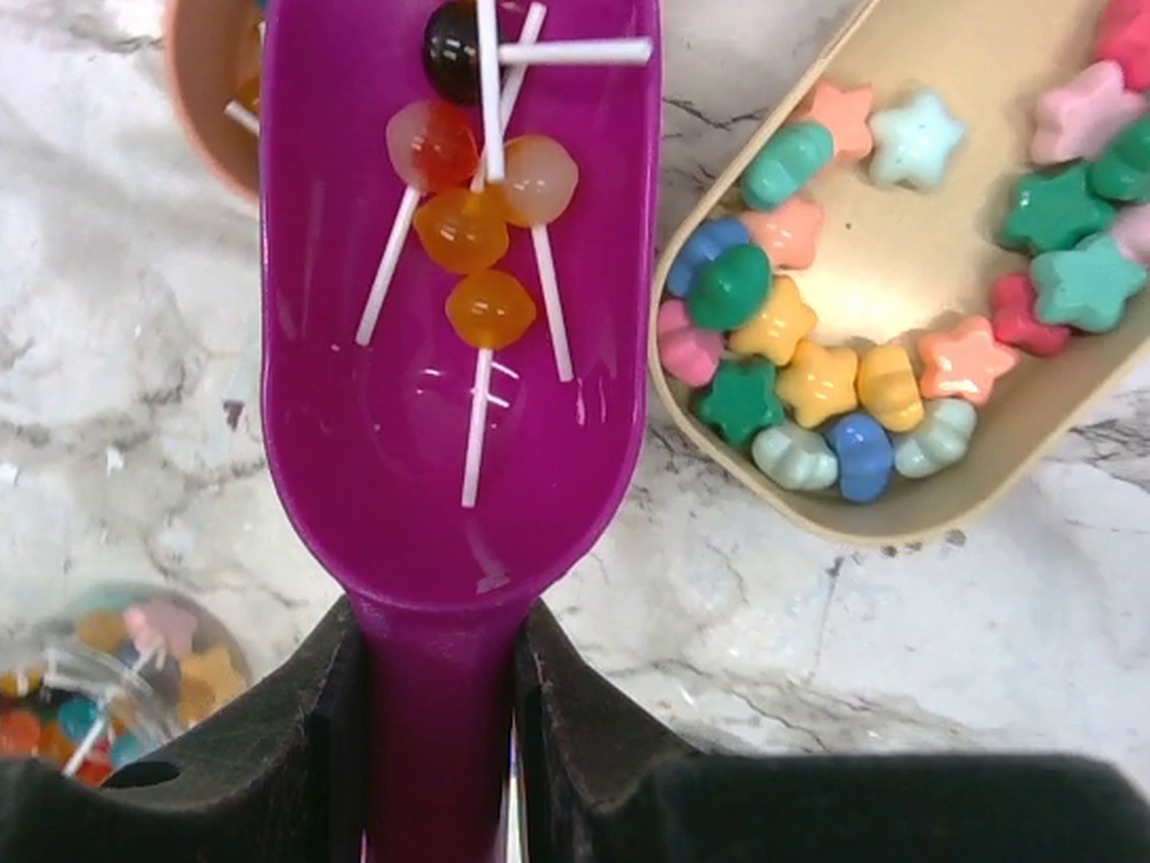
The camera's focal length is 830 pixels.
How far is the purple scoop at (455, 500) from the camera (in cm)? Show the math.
Actual size: about 5.1 cm
Edge pixels: (283, 500), (619, 500)
Size in pixels = 619 - 283 = 336 px
Distance from the camera = focal length * actual size / size in pixels = 830 * 5.1 / 336 = 12.6 cm
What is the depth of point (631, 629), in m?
0.266
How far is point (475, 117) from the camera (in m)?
0.131
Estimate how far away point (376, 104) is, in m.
0.131
